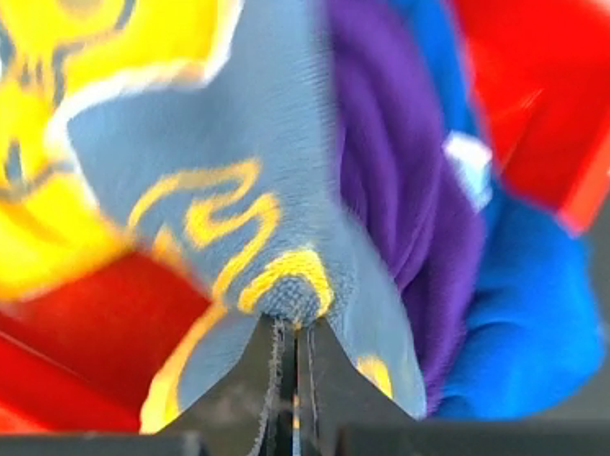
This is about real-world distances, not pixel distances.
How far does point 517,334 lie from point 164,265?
6.60 inches

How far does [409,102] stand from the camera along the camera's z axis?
25.9cm

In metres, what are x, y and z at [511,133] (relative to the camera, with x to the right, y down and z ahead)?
(0.114, -0.053, 0.358)

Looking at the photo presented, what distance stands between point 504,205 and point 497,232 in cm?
1.9

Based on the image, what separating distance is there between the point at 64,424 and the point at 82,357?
61 mm

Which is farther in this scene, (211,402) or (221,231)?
(221,231)

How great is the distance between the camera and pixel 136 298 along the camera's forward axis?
31.2 centimetres

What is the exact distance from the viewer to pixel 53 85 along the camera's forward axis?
0.30 metres

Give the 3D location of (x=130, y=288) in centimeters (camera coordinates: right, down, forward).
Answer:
(-8.5, 3.0, 31.2)

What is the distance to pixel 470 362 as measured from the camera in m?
0.26

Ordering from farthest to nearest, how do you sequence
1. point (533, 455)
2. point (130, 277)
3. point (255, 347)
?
point (130, 277)
point (255, 347)
point (533, 455)

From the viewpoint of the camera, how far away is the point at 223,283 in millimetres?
148

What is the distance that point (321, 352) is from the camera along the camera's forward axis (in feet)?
0.39

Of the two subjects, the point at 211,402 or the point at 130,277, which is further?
the point at 130,277

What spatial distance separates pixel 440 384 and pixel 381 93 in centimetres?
11.9

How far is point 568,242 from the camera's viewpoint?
27.2 cm

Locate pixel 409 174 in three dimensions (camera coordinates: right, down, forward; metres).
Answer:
(0.041, -0.021, 0.255)

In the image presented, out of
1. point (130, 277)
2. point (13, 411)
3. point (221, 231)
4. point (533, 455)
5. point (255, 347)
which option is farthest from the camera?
point (130, 277)

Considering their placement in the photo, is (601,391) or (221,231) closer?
(221,231)

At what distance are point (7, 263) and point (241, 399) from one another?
0.795ft

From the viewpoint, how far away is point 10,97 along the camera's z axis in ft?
0.99

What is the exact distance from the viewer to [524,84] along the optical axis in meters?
0.36
